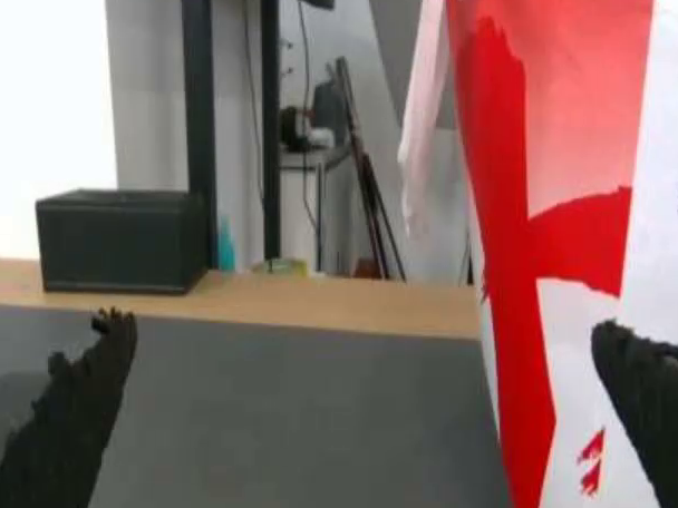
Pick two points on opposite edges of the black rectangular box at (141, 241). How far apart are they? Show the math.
Actual span ≈ 22.8 cm
Edge pixels: (40, 240), (207, 243)
Apparent span = √((207 - 40)² + (243 - 240)²) = 167 px
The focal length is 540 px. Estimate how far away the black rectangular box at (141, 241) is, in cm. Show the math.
Distance = focal length · actual span / apparent span = 540 · 22.8 / 167 = 73.7 cm
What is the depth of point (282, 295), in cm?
75.7
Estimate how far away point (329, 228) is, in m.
2.22
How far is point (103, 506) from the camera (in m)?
0.36
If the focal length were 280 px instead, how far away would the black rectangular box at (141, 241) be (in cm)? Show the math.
Distance = focal length · actual span / apparent span = 280 · 22.8 / 167 = 38.2 cm
